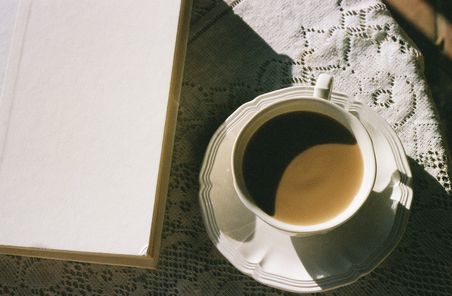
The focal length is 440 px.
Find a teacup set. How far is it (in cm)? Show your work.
Pixel: (306, 187)
Opposite edges: (201, 189), (409, 187)
Size in the image = √((409 - 201)² + (189 - 187)²) = 208 px
True size ≈ 14.8 cm
Depth = focal length × true size / size in the image = 440 × 14.8 / 208 = 31.3 cm
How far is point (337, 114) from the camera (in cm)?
30.7
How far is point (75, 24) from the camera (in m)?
0.320
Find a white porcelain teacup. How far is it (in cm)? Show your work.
Pixel: (303, 163)
Opposite edges: (269, 224), (332, 78)
Size in the image = √((332 - 269)² + (224 - 78)²) = 159 px
True size ≈ 11.2 cm
Depth = focal length × true size / size in the image = 440 × 11.2 / 159 = 31.0 cm
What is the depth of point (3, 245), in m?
0.289
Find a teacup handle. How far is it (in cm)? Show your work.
Pixel: (323, 87)
Opposite edges: (322, 98), (326, 74)
Size in the image = √((326 - 322)² + (98 - 74)²) = 24 px
True size ≈ 1.7 cm
Depth = focal length × true size / size in the image = 440 × 1.7 / 24 = 31.2 cm
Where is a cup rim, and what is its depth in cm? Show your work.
Pixel: (302, 106)
Opposite edges: (233, 145), (376, 174)
Size in the image = √((376 - 233)² + (174 - 145)²) = 146 px
True size ≈ 9.9 cm
Depth = focal length × true size / size in the image = 440 × 9.9 / 146 = 29.8 cm
